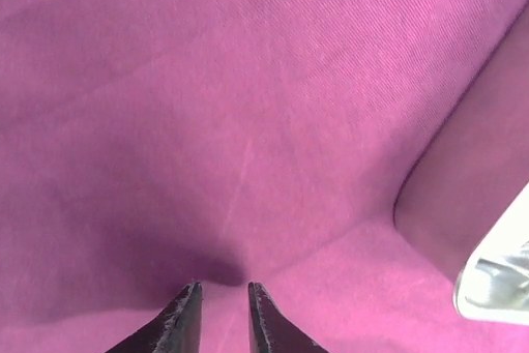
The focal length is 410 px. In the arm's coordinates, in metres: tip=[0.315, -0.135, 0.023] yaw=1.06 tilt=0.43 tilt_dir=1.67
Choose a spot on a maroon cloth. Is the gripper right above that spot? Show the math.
Maroon cloth: pixel (131, 134)
Going straight down, the gripper lands at: (217, 270)
Offset right in the image ≈ -0.024 m
Offset up in the image ≈ 0.060 m
Image right, in the arm's axes = (cos(yaw), sin(yaw)) = (cos(1.06), sin(1.06)) = (0.489, 0.872)
Image up, in the arm's axes = (-sin(yaw), cos(yaw)) = (-0.872, 0.489)
Move = offset right × image right + offset up × image up = -0.024 × (0.489, 0.872) + 0.060 × (-0.872, 0.489) = (-0.064, 0.008) m
New position = tip + move = (0.315, -0.135) + (-0.064, 0.008) = (0.251, -0.127) m
Length of the move = √((-0.064)² + 0.008²) = 0.064 m
Lined up (within 0.02 m)? 0.064 ≥ 0.02, so no
